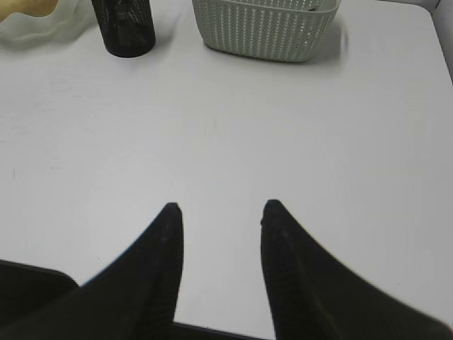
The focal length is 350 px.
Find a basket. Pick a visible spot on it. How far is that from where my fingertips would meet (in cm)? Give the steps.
Where the fingertips would meet: at (224, 229), depth ≈ 12.1 cm
Basket: at (274, 30), depth ≈ 46.1 cm
Forward = object depth - fingertip depth = 46.1 - 12.1 = 34.0 cm
Right of the fingertips ≈ 6.2 cm
Down from the fingertips ≈ -19.3 cm
Distance = sqrt(forward^2 + right^2 + down^2) = sqrt(34.0^2 + 6.2^2 + (-19.3)^2) = 39.6 cm
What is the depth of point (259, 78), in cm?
48.6
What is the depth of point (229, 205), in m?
0.36
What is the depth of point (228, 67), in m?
0.50
